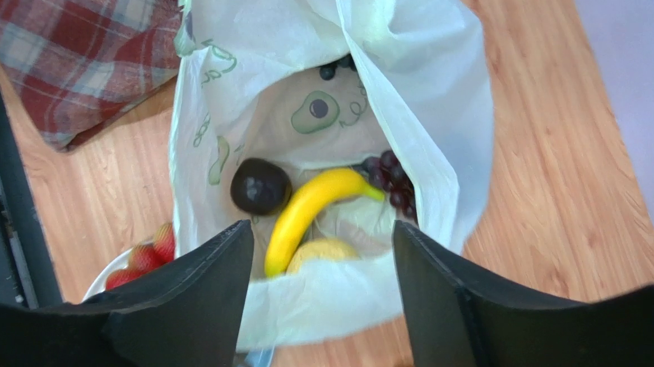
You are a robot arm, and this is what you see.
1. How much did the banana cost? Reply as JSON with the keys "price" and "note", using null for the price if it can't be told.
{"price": null, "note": "The photo doesn't show what the banana cost."}
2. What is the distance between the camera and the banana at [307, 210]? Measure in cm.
38.1 cm
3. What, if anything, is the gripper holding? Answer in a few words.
Nothing; it's open.
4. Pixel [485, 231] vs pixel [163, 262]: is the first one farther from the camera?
yes
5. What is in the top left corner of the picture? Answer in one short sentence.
It is a red, white and grey plaid cloth item.
